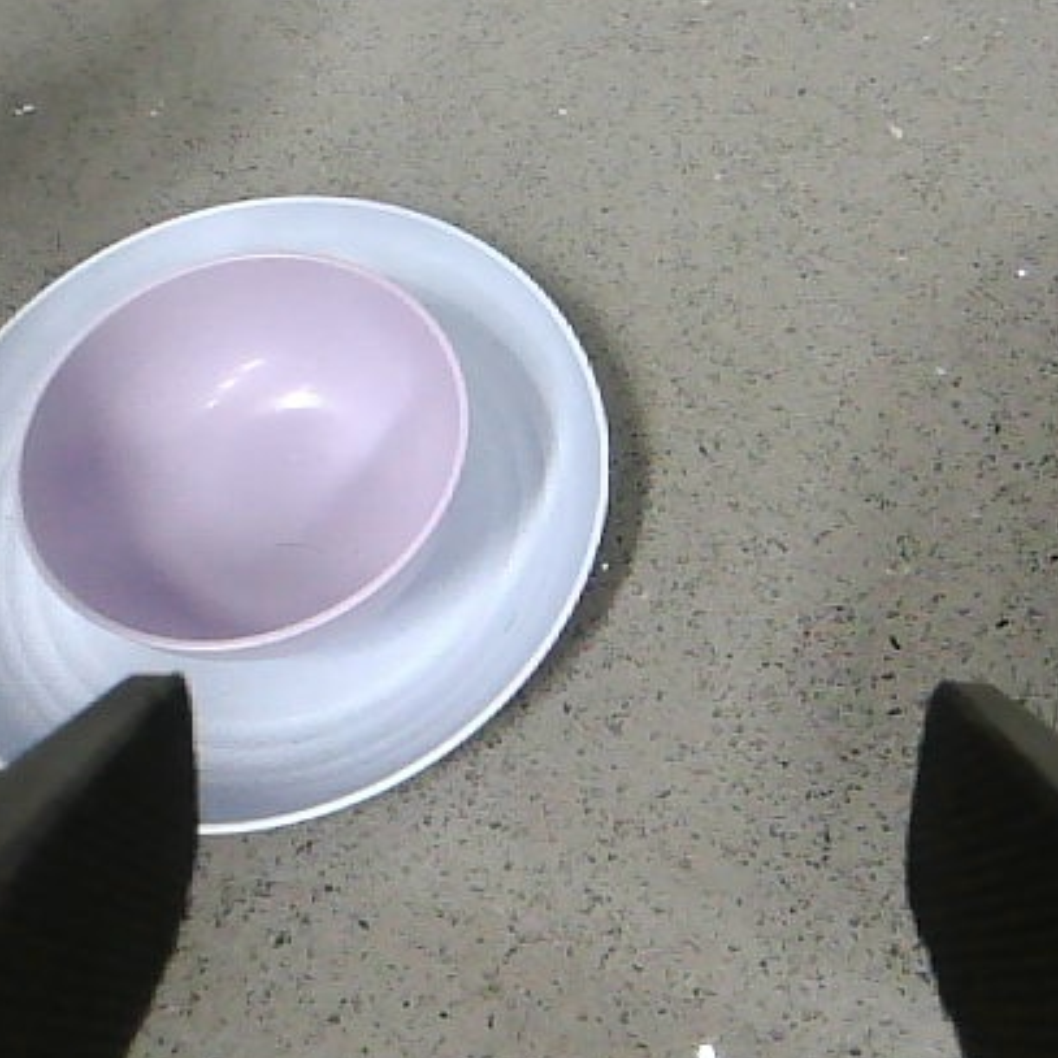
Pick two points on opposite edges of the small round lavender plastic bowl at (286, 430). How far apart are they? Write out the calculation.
Real size: about 13.0 cm
Edge pixels: (33, 557), (452, 348)
Size in pixels = sqrt((452 - 33)^2 + (557 - 348)^2) = 468 px
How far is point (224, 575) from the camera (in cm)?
40.1
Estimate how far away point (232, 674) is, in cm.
39.1
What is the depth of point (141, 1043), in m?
0.349
